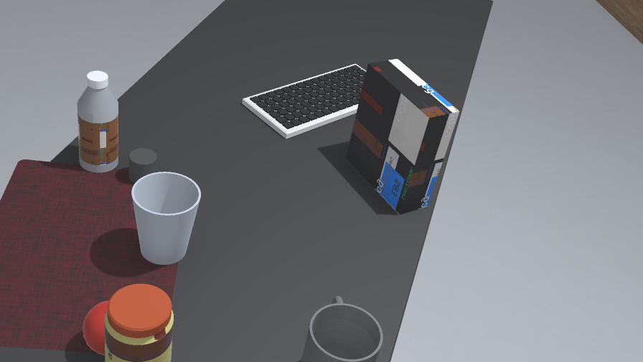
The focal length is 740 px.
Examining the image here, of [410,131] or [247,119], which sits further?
[247,119]

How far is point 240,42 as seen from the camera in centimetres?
158.3

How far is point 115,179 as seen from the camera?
1161mm

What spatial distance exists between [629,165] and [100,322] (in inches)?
87.63

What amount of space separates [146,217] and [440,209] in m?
1.400

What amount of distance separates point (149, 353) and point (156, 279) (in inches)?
9.74

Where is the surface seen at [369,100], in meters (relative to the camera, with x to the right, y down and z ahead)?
(0.078, -0.132, 1.216)

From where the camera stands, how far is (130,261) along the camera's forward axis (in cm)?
103.1

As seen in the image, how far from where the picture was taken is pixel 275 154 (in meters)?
1.285

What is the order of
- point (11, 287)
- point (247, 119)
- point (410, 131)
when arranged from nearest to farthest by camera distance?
point (11, 287) < point (410, 131) < point (247, 119)

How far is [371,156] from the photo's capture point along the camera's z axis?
124.4cm

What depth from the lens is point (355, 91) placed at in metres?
1.467

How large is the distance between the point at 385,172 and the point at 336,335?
35.6 centimetres

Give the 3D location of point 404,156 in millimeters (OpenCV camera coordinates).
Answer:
(131, -39, 1167)

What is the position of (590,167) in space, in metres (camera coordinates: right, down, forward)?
(0.936, -0.046, 2.570)

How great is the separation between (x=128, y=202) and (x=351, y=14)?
2.854ft

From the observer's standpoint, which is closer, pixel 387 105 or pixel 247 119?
pixel 387 105

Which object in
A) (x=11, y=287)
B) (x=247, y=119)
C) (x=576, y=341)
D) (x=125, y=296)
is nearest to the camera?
(x=125, y=296)

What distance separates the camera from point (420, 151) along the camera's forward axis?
113.5cm

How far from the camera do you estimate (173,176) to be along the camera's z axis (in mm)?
1033

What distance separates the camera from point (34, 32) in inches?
104.26

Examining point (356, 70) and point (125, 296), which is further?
point (356, 70)

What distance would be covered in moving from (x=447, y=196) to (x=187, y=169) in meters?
1.247
